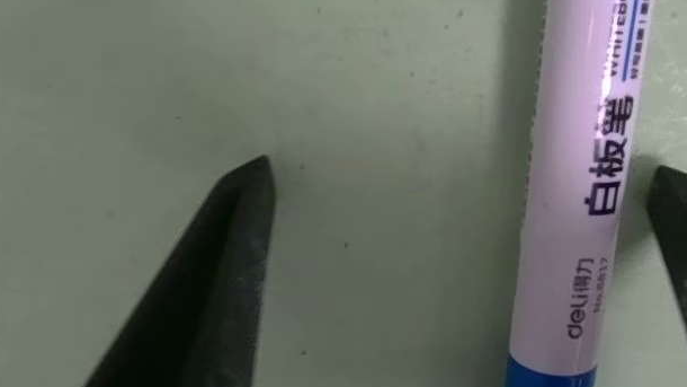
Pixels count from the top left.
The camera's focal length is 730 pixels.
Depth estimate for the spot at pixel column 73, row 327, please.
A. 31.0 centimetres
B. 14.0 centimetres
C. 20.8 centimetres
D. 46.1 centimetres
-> B
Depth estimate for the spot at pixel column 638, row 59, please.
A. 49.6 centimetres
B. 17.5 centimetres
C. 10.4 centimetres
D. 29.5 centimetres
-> C
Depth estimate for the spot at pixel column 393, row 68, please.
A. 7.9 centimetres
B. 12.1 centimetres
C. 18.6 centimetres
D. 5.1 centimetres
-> B
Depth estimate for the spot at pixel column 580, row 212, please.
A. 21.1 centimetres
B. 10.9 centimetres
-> B
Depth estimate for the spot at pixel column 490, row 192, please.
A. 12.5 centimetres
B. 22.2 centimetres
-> A
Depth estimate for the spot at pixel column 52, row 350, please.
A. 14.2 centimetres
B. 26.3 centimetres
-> A
